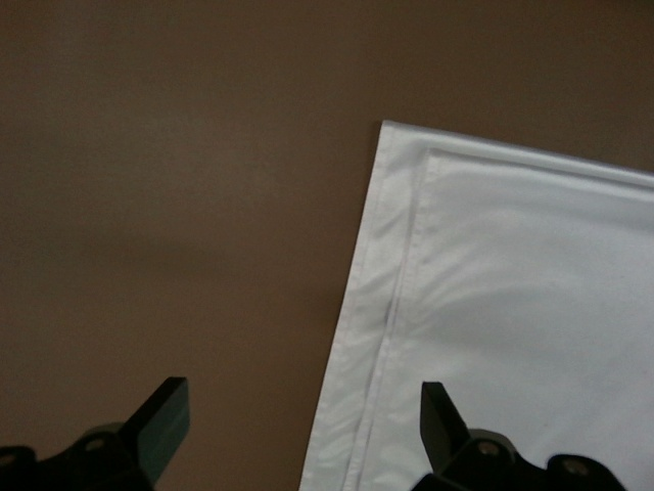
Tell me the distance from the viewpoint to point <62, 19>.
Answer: 341mm
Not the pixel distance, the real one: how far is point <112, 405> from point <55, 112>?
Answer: 282mm
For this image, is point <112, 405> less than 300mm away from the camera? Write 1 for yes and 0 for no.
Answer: 0
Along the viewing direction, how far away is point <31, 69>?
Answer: 347mm
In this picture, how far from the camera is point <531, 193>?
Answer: 342mm
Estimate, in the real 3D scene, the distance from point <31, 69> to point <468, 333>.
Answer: 458mm
